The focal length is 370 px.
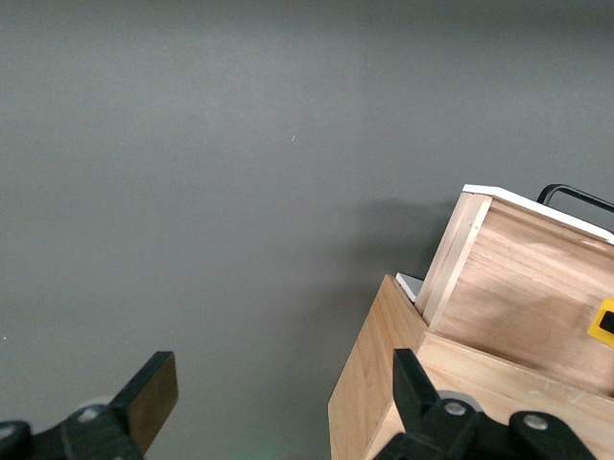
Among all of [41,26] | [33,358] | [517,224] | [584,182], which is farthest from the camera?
[33,358]

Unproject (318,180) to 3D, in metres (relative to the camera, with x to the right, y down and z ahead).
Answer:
(0.014, -0.081, 0.561)

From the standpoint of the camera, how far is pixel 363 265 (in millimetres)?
589

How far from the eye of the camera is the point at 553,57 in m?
0.52

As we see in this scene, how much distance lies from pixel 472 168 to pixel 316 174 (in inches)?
9.24

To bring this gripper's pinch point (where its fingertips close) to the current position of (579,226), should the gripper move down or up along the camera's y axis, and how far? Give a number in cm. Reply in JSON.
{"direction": "up", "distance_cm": 7.0}

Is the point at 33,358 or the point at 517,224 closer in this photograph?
the point at 517,224

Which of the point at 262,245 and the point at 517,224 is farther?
the point at 262,245

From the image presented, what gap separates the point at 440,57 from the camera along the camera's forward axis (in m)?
0.52

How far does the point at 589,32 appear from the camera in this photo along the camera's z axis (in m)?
0.51

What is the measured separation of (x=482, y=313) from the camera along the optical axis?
0.48m

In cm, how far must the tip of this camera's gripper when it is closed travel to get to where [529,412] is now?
9.4

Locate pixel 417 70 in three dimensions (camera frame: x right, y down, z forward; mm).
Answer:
(153, -233, 526)

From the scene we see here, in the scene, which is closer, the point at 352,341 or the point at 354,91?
the point at 354,91

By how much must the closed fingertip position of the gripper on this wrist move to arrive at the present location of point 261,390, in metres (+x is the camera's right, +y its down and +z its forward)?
(-0.073, 0.208, 0.475)

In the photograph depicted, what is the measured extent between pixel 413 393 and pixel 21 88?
0.67 m

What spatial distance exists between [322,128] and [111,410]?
0.49 m

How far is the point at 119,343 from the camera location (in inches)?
24.47

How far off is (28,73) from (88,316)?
379 mm

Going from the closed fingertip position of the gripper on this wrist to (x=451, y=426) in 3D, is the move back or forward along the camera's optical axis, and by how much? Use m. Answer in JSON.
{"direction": "back", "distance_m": 0.066}

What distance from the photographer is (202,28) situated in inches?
20.29

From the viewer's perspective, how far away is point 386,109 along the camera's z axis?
21.18 inches

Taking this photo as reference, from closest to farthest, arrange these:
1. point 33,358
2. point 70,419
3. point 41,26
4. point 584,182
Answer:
point 70,419
point 41,26
point 584,182
point 33,358

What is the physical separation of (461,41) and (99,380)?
0.79 meters

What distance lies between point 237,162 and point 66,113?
259mm

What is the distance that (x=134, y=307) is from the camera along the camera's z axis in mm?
607

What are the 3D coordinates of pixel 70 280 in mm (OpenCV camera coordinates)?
(-388, 75, 597)
